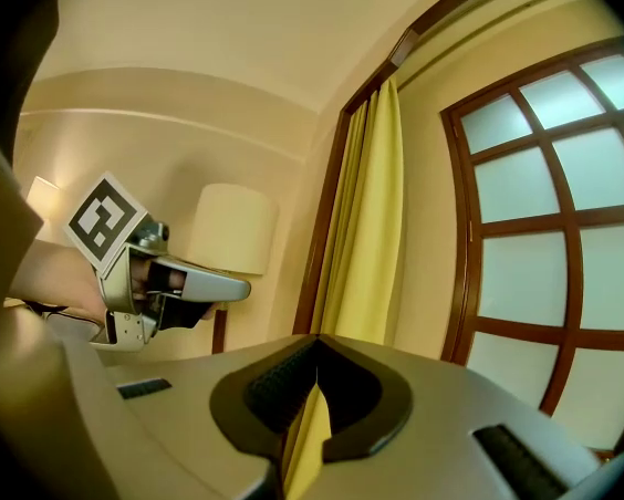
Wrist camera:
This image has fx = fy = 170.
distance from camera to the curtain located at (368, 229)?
40.9 cm.

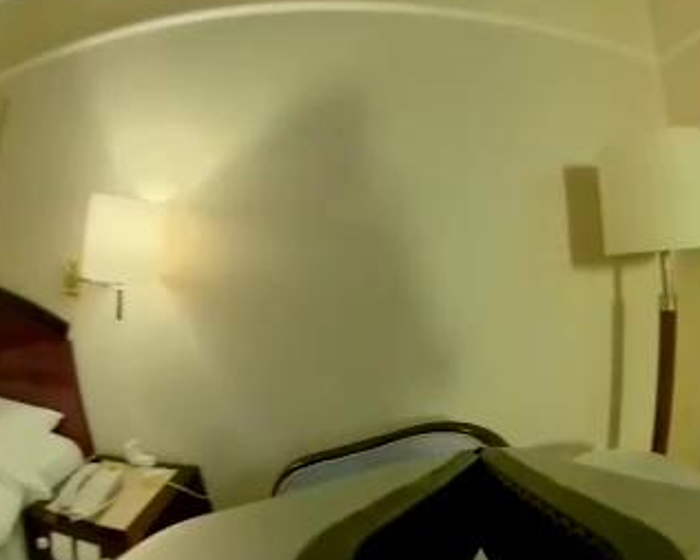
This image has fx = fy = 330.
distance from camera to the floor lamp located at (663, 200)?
64.5 cm.

